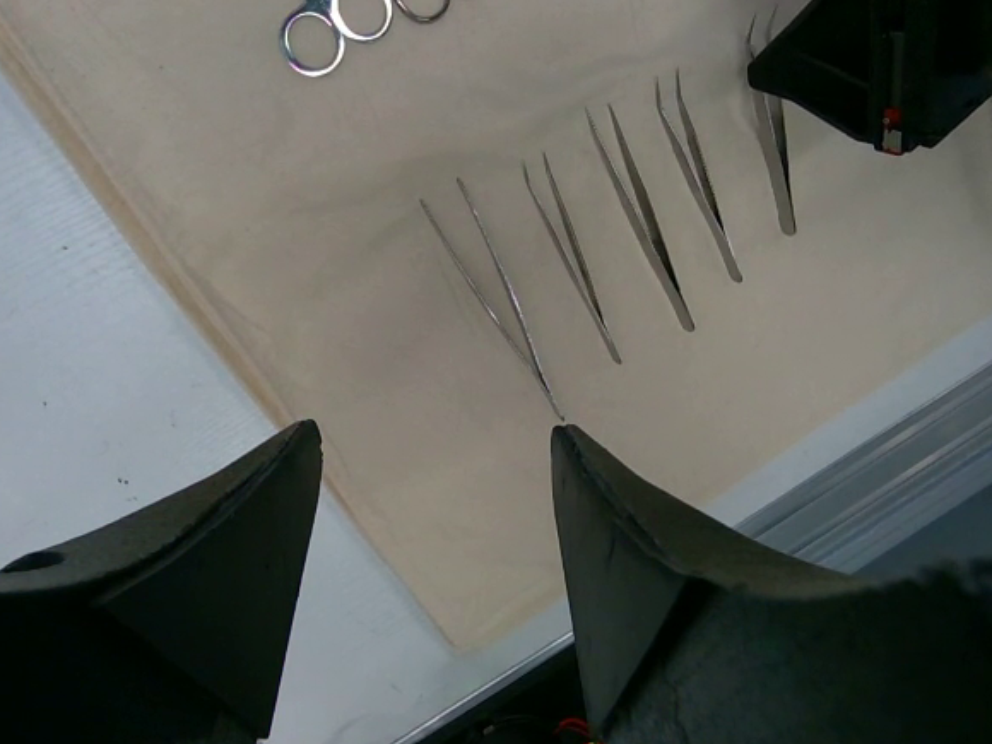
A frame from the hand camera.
Question: lateral offset of the cloth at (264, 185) from the end effector's fingertips.
a: right 8.7 cm
b: left 8.7 cm
Answer: b

Question: If you want to line up with the tweezers at (529, 360), is it a left or a right move?
a: left
b: right
Answer: b

Question: What is the depth gap between the gripper fingertips and the tweezers at (529, 360), along the approach direction only?
a: 26.8 cm
b: 8.1 cm
c: 4.4 cm
d: 14.7 cm
Answer: d

Question: 10 cm forward along the gripper axis — would that still leave it short of the cloth?
a: No
b: Yes
Answer: b

